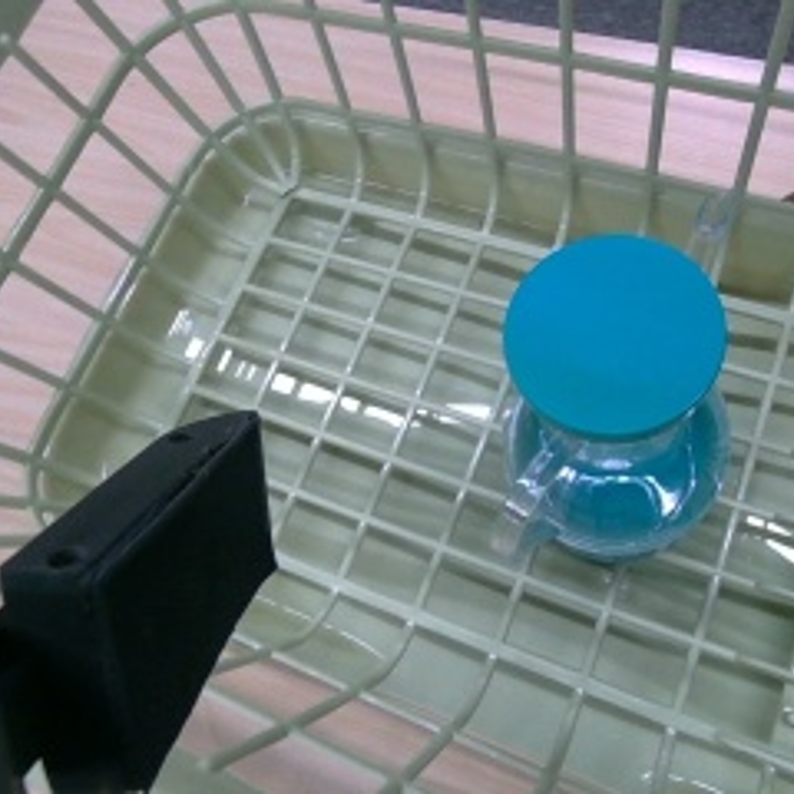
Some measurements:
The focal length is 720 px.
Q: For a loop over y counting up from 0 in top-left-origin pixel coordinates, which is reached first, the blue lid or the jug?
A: The blue lid.
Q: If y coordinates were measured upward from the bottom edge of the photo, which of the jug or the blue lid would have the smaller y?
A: The jug.
